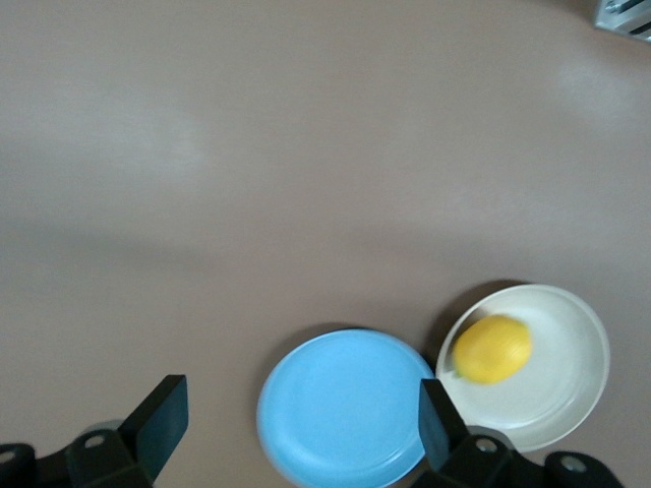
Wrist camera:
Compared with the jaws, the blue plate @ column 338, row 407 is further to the right in the image.
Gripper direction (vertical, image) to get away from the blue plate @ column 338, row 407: up.
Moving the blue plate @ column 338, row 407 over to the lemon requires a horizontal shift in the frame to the right.
